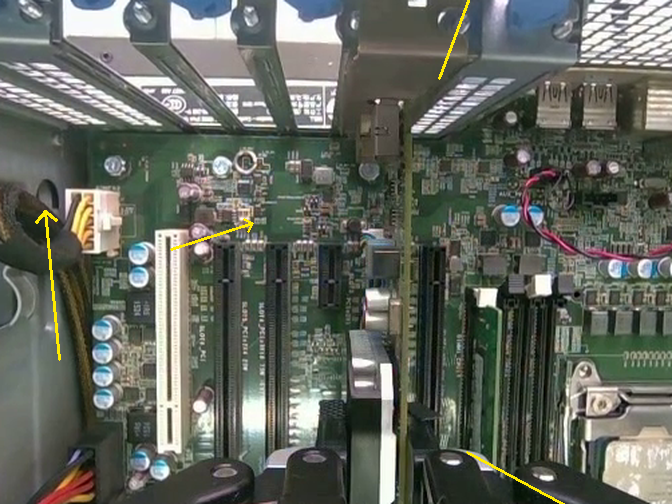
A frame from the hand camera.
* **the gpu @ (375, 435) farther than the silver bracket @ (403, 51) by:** 0.021 m
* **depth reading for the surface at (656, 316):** 0.217 m
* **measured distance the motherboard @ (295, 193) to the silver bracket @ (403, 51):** 0.114 m
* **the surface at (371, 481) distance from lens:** 0.124 m
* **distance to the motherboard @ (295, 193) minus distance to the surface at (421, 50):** 0.109 m
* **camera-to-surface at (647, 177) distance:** 0.214 m
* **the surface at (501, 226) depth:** 0.214 m
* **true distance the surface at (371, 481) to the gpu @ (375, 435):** 0.012 m
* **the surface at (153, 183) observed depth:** 0.209 m
